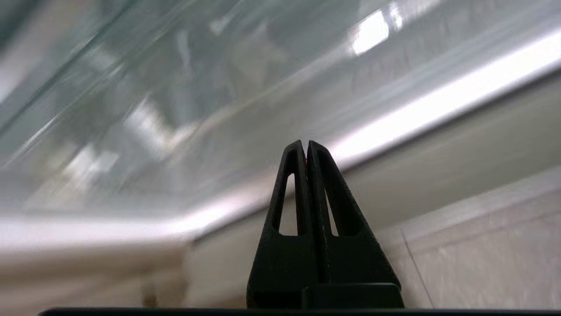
How far is it from the spot at 495,102 over to the spot at 362,186? (in inches)
4.8
what is the distance from camera to the spot at 218,215 minus the distance to the spot at 393,166
(in inches)
2.8
Please report the distance between the lens and the spot at 362,186. (in inches)
10.1
From the camera, how far is the spot at 399,136? (in inches)
9.8
Under 4 inches from the camera, the spot at 491,90?
no
What distance separates the spot at 495,102 from the camera? (in inches)
8.6
Give the 3D distance separating the spot at 409,178 and the spot at 491,90. (in inches)
3.6
